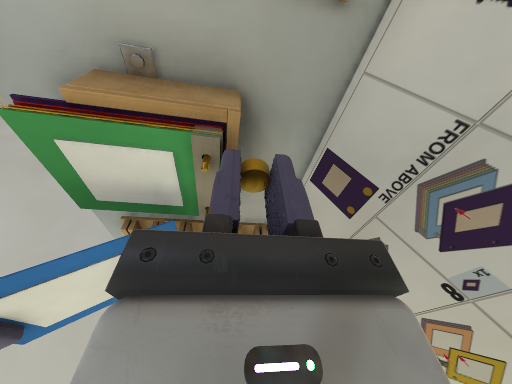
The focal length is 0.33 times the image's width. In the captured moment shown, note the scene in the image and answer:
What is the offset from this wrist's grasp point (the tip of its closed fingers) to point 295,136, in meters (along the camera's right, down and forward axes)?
(0.047, -0.052, 0.086)

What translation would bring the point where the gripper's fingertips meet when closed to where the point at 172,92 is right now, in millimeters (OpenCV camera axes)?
(-66, -68, 21)

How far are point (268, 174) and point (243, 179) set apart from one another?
0.02 metres

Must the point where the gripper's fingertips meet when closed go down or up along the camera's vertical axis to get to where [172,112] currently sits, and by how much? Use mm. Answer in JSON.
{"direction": "up", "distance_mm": 49}

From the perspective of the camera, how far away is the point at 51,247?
489 millimetres

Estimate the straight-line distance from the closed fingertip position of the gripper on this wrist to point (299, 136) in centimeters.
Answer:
11.3

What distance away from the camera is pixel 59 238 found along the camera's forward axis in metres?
0.51

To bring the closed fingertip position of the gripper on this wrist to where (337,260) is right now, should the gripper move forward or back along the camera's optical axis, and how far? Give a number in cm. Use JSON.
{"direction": "back", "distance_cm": 6.4}

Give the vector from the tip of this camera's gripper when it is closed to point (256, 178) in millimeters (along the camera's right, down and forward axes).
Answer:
(2, 4, -11)

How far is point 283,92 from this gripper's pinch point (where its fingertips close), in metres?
0.10

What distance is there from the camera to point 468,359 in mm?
158

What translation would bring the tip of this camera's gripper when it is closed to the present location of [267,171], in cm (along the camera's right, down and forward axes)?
(0.9, -0.1, -0.9)

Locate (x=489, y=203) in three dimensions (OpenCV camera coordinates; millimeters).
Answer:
(153, 8, 123)

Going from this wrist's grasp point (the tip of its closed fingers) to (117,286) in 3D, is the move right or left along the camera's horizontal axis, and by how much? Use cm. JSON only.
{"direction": "left", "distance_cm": 3.6}

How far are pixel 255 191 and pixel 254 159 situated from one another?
0.02m

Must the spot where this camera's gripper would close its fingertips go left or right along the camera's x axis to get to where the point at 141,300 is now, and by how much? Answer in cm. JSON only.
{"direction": "left", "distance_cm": 3.0}

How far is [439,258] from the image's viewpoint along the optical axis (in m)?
0.15

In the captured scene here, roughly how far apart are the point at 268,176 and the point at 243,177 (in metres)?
0.02

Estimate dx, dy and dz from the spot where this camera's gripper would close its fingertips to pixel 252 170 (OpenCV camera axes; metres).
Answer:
(-0.001, -0.001, -0.014)

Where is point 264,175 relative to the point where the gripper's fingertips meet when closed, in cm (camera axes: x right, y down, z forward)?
(0.7, 0.2, -1.1)
